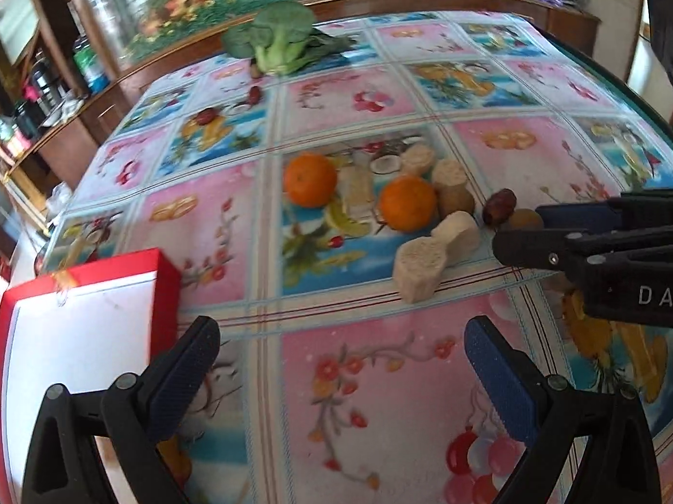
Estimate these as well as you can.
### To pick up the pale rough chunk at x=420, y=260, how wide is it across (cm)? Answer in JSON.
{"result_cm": 2.3}

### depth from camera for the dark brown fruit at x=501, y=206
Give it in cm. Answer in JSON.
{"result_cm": 15.5}

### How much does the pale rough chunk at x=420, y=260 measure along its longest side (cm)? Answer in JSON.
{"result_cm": 3.3}

